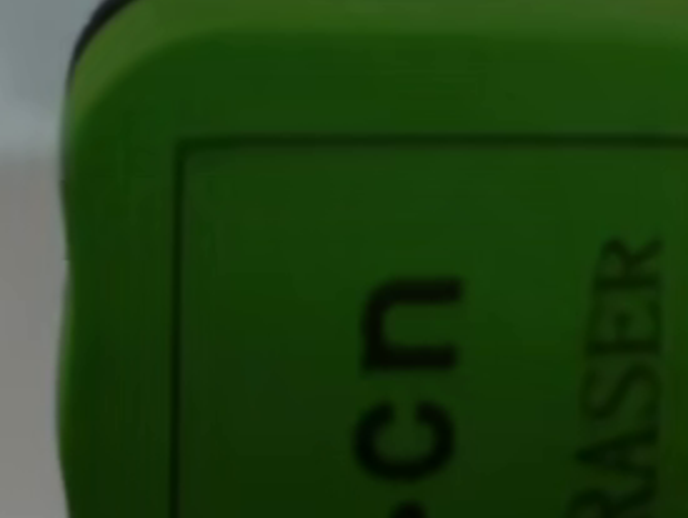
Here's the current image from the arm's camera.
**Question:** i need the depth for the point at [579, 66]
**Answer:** 9.1cm.

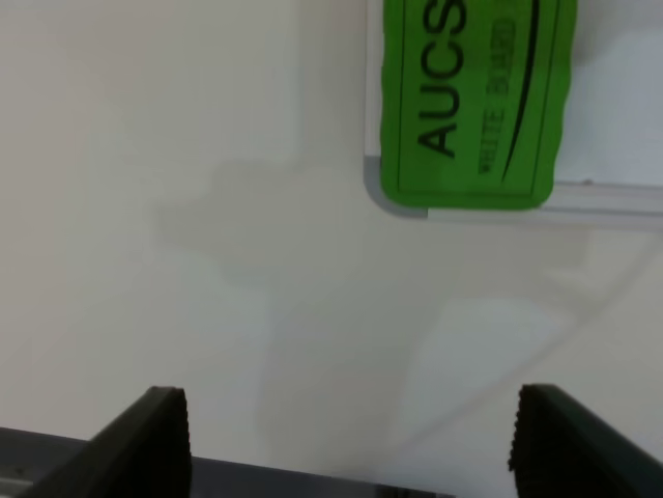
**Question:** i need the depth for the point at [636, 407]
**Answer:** 28.6cm.

